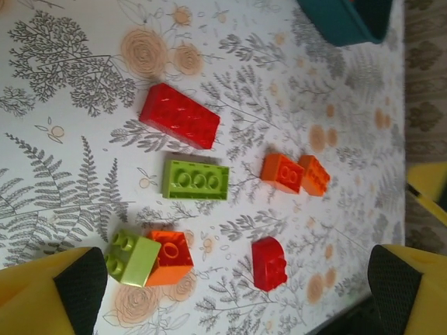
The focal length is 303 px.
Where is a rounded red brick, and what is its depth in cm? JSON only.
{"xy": [268, 263], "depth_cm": 31.5}
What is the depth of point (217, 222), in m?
0.292
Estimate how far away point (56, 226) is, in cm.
19.9
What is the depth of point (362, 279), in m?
0.503
